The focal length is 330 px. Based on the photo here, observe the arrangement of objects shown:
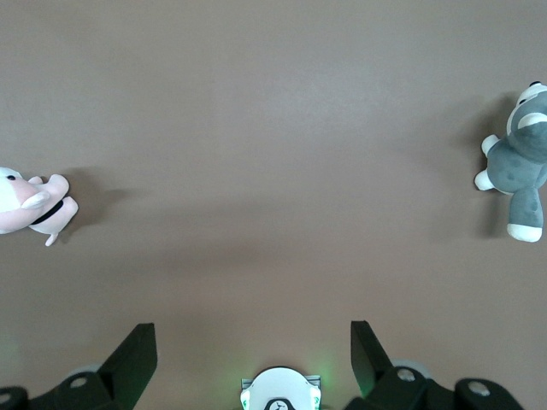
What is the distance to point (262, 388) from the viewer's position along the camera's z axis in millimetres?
736

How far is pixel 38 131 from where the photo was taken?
2.208 ft

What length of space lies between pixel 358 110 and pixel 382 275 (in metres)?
0.356

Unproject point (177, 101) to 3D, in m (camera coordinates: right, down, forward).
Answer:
(-0.197, -0.211, 0.660)

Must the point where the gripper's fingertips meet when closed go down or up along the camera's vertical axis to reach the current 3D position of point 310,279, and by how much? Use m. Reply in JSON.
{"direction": "down", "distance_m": 0.102}

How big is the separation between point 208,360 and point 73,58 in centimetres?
70.8

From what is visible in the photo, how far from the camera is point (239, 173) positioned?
686 mm

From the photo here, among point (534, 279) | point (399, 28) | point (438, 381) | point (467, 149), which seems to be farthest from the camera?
point (438, 381)

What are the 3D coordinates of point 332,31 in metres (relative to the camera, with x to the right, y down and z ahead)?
(0.108, -0.337, 0.632)

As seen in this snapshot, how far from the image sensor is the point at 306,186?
2.263 feet

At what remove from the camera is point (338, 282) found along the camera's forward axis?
0.729 meters

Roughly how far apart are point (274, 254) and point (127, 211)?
0.328 meters

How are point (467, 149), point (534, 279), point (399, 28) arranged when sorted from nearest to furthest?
point (399, 28) < point (467, 149) < point (534, 279)

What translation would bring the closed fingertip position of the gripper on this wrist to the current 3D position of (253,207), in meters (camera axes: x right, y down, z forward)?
(-0.036, -0.056, 0.536)

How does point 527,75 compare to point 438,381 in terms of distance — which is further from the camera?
point 438,381

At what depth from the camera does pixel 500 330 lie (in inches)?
29.38

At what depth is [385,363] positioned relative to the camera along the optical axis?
116 mm

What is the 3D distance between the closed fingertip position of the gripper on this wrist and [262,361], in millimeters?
678

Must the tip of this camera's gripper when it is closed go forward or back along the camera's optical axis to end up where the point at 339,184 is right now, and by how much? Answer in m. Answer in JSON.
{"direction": "forward", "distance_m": 0.524}

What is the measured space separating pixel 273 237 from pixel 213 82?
1.116 feet

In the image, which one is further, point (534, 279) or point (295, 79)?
point (534, 279)

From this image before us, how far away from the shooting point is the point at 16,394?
0.320 feet

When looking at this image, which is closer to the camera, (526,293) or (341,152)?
(341,152)

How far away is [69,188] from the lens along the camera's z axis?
0.693 m

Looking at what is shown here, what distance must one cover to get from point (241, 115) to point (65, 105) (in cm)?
35.8

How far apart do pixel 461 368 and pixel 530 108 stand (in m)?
0.587

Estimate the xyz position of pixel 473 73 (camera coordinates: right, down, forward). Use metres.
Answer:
(0.389, -0.260, 0.643)
